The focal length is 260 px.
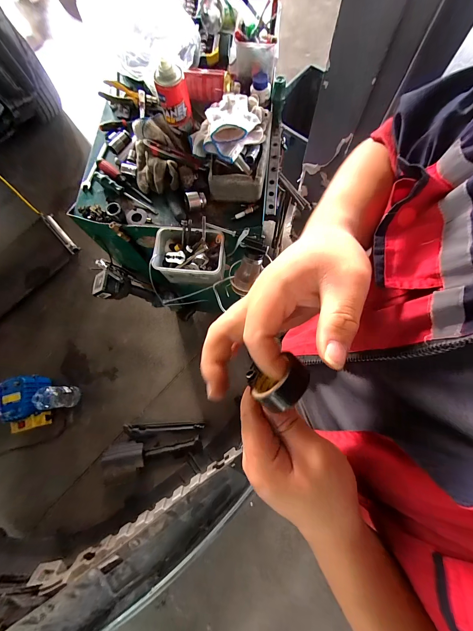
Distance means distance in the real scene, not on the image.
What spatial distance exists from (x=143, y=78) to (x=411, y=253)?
82.5 centimetres

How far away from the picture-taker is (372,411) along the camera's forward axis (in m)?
0.255

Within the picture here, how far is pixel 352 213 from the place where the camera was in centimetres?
23.0

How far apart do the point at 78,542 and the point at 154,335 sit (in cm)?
98.8

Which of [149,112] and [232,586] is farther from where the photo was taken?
[232,586]

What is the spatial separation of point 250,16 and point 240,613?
2.225 metres

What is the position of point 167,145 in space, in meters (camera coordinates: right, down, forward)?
(-0.165, -0.404, 0.626)

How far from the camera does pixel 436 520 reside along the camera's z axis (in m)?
0.174

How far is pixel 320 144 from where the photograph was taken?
980 mm

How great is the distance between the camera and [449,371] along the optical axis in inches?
7.43

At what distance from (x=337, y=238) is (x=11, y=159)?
2374 millimetres

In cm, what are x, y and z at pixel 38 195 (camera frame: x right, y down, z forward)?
(-143.4, -86.8, 191.1)

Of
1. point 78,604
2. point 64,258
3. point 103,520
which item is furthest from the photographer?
point 64,258

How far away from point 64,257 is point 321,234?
1850 mm

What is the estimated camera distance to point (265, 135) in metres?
0.605

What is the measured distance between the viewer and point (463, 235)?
0.189m

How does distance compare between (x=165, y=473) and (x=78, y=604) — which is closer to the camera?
(x=78, y=604)

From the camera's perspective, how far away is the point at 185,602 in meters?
1.165

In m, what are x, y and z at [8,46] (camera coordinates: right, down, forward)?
(-1.278, -1.508, 1.479)

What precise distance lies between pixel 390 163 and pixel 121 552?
1001 millimetres

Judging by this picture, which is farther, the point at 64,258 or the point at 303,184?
the point at 64,258

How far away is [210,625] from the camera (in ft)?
3.783

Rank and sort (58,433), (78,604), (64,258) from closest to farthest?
(78,604) → (58,433) → (64,258)
